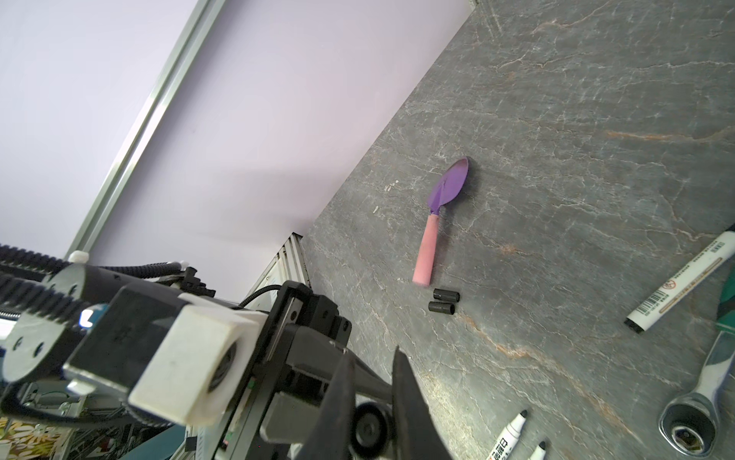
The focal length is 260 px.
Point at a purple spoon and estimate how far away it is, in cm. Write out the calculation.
Pixel: (448, 187)
Endpoints: (414, 282), (456, 161)
Apparent span = √((456 - 414)² + (282 - 161)²) = 128 px
Physical span ≈ 19.4 cm
Depth = focal length × physical span / apparent span = 260 × 19.4 / 128 = 39.4 cm
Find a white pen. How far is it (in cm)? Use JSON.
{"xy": [506, 441], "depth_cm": 25.3}
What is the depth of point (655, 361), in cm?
21.4
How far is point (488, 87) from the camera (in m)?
0.45
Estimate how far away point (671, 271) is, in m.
0.23
